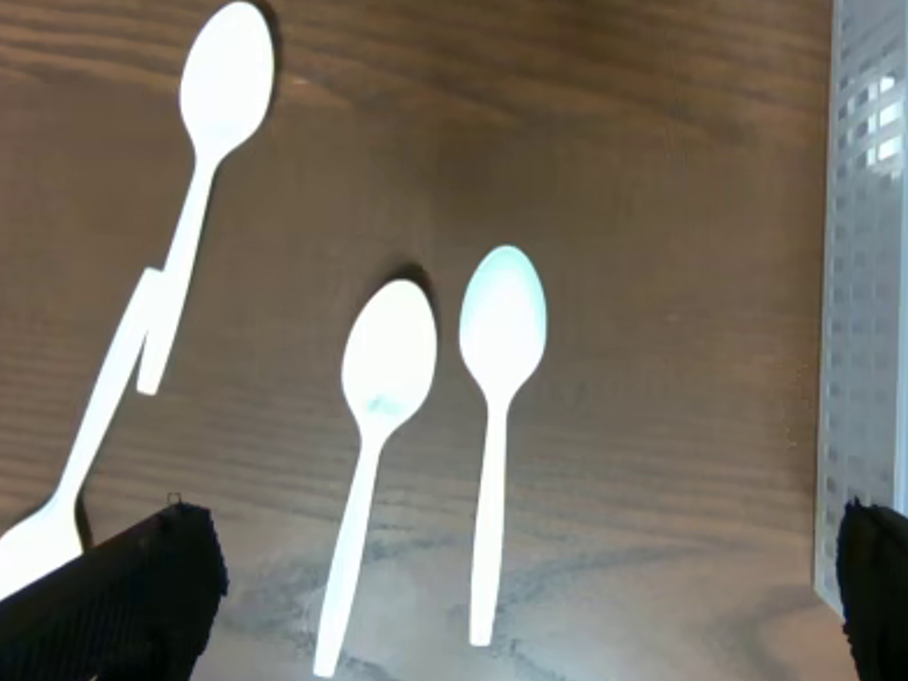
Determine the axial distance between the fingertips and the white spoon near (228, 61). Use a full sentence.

Along where the gripper points, the separation between its tips and the white spoon near (228, 61) is 0.258 m.

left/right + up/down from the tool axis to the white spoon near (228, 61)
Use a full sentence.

Relative to where the gripper currently aims, the white spoon near (228, 61) lies 0.124 m to the left and 0.015 m up.

